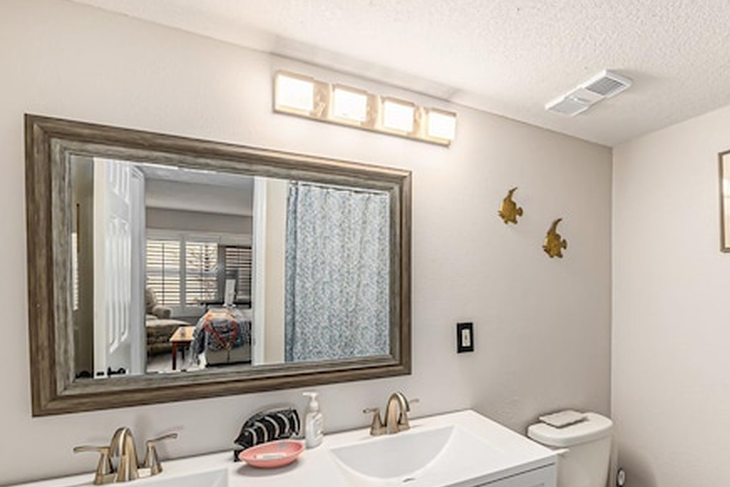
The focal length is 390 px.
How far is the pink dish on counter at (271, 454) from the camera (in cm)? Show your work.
Edge pixels: (239, 460), (304, 445)
Actual size ≈ 21.0 cm
Apparent size = √((304 − 239)² + (460 − 445)²) = 67 px
Distance = focal length × actual size ÷ apparent size = 390 × 21.0 ÷ 67 = 122.2 cm
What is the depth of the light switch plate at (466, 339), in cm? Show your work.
Edge pixels: (465, 321), (465, 353)
Actual size ≈ 14.2 cm
Apparent size = 353 − 321 = 32 px
Distance = focal length × actual size ÷ apparent size = 390 × 14.2 ÷ 32 = 173.1 cm
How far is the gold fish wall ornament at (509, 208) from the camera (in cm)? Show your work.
Edge pixels: (513, 187), (513, 225)
Actual size ≈ 18.1 cm
Apparent size = 225 − 187 = 38 px
Distance = focal length × actual size ÷ apparent size = 390 × 18.1 ÷ 38 = 185.8 cm
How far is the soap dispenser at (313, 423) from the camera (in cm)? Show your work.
Edge pixels: (313, 391), (313, 449)
Actual size ≈ 20.3 cm
Apparent size = 449 − 391 = 58 px
Distance = focal length × actual size ÷ apparent size = 390 × 20.3 ÷ 58 = 136.5 cm
